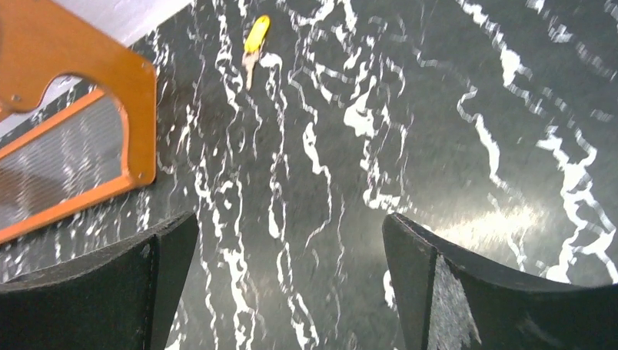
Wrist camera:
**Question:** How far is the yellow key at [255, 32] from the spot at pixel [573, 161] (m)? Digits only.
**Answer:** 0.343

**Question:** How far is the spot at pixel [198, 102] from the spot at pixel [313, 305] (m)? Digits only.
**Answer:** 0.286

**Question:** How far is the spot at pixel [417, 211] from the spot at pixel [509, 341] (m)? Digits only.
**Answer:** 0.210

